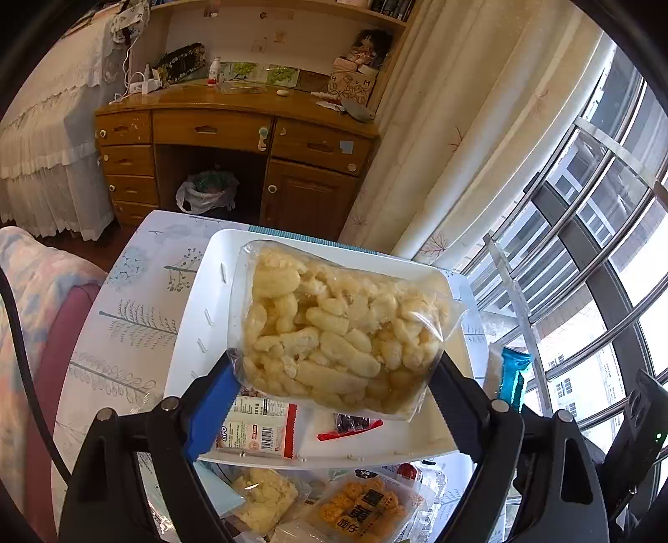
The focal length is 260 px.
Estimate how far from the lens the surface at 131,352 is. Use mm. 253 mm.
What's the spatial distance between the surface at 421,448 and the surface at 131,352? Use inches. 15.5 in.
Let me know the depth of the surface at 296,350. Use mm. 99 mm.
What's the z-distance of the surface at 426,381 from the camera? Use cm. 10.0 cm.
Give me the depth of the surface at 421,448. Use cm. 26.0 cm.
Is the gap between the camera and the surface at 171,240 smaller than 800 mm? Yes.
